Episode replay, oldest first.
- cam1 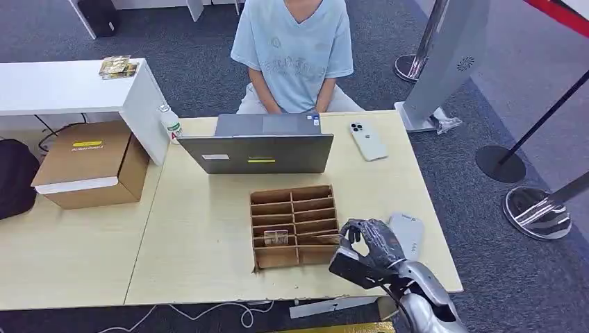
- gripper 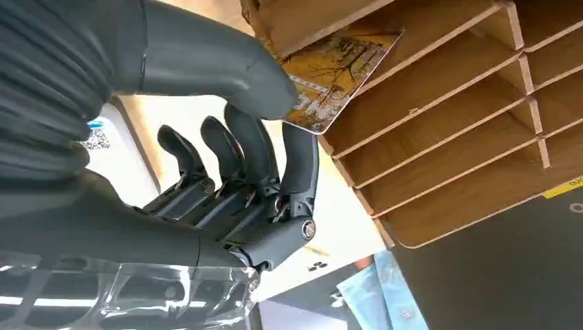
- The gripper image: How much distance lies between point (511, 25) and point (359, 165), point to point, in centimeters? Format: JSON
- {"result_cm": 10.0}
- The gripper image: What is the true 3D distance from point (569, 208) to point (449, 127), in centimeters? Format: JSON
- {"result_cm": 18.1}
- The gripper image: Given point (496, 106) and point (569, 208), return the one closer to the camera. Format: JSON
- {"result": "point (496, 106)"}
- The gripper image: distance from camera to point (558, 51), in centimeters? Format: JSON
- {"result_cm": 15.7}
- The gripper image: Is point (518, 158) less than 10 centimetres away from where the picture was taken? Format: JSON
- {"result": false}
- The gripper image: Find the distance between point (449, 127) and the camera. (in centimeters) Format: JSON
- {"result_cm": 16.6}
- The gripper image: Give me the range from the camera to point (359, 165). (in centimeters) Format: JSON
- {"result_cm": 17.8}
